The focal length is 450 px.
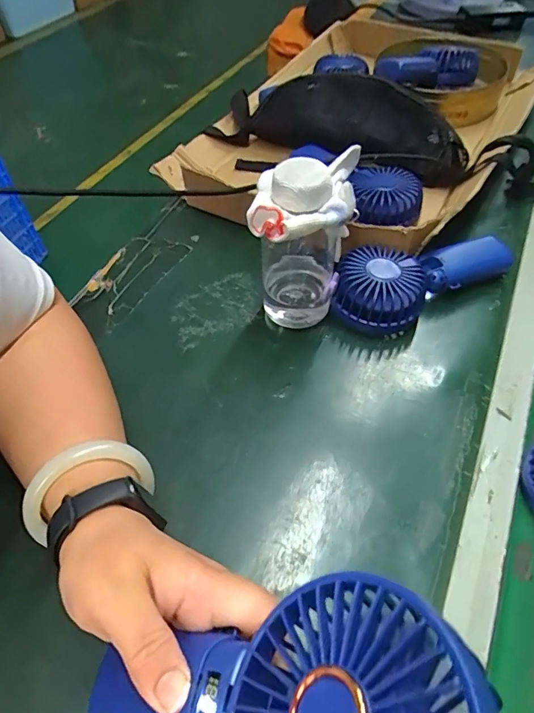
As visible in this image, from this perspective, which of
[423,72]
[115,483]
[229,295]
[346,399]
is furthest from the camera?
[423,72]

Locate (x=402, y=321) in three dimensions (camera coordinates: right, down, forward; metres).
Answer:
(0.123, -0.032, 0.411)

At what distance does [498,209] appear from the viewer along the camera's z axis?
551 millimetres

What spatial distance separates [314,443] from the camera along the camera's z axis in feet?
1.199

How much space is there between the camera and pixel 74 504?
0.796 feet

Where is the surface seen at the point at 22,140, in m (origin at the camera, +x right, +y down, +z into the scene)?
(-1.016, -0.898, 1.884)

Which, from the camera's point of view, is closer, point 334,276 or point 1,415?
point 1,415

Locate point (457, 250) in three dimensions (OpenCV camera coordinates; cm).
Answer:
(18.8, -10.5, 44.6)

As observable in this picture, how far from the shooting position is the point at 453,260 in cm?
44.3

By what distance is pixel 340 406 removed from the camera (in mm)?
384

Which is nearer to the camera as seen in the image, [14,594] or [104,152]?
[14,594]

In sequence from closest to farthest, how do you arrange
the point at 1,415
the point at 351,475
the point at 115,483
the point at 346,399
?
the point at 115,483
the point at 1,415
the point at 351,475
the point at 346,399

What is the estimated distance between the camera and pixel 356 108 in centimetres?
55.1

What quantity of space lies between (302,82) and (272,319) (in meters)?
0.372

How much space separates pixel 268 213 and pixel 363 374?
16.5 cm

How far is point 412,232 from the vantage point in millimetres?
426

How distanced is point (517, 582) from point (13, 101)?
7.731 ft

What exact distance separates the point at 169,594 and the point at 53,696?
144 mm

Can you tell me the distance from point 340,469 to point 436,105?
0.512 meters

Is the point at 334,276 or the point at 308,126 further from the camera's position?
the point at 308,126

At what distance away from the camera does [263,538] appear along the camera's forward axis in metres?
0.319

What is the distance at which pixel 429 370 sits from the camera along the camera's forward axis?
0.398m

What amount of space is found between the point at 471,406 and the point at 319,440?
12.9cm
